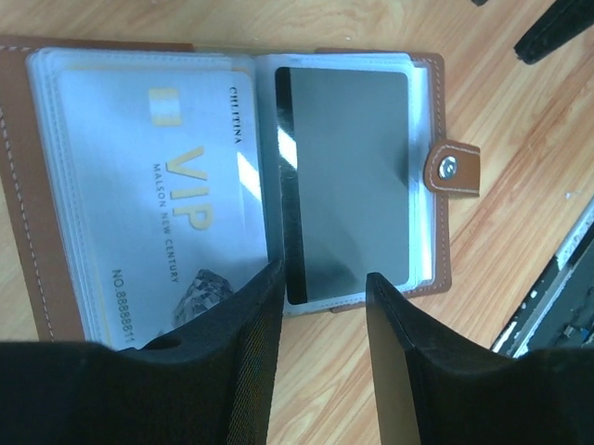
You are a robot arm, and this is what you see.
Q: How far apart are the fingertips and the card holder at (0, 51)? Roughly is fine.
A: 121 mm.
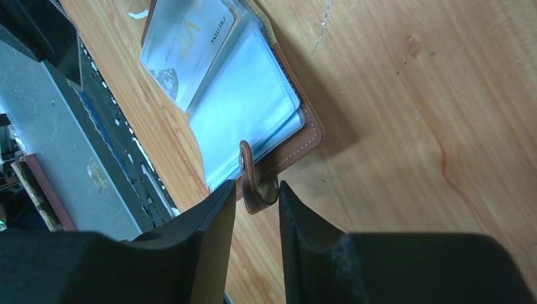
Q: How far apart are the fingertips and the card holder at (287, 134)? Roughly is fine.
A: 36 mm.
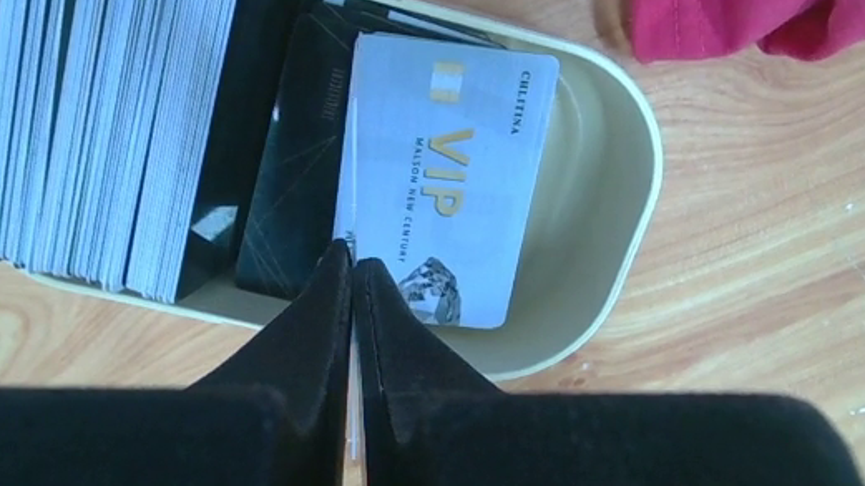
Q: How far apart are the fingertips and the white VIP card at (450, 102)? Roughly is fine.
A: 68 mm.
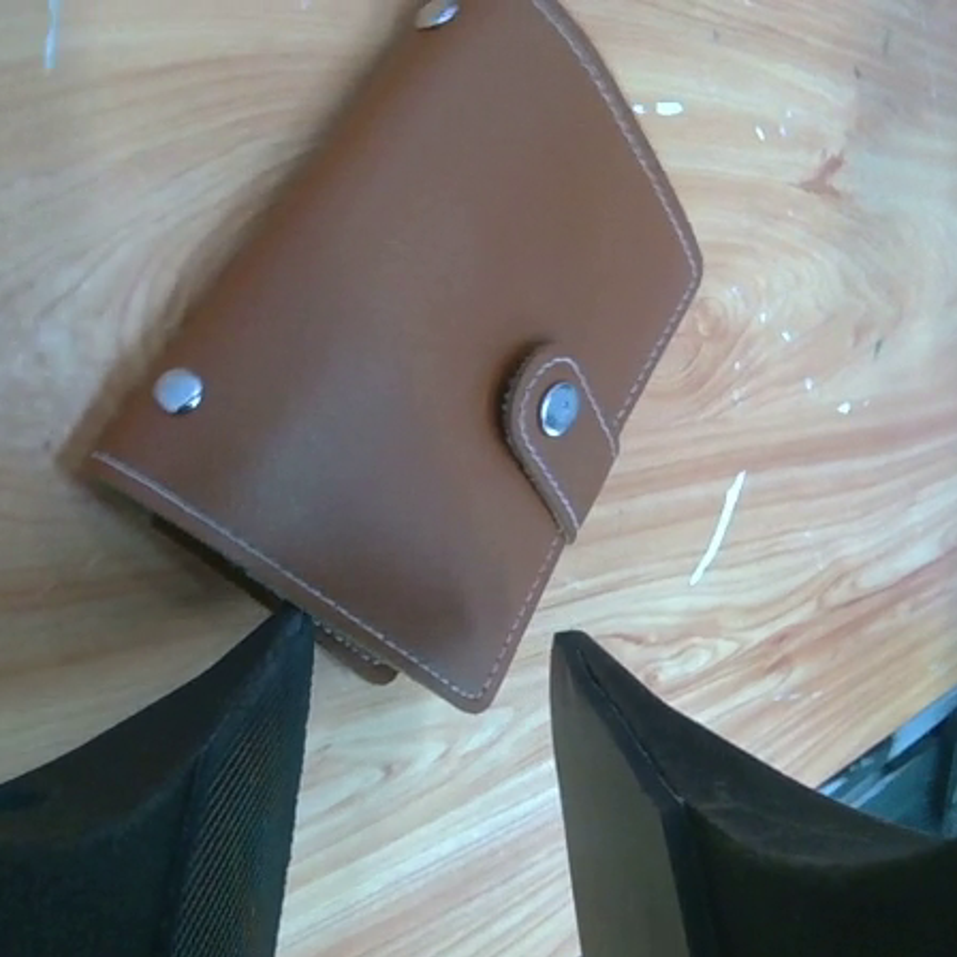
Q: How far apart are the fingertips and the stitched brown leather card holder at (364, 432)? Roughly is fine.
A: 35 mm.
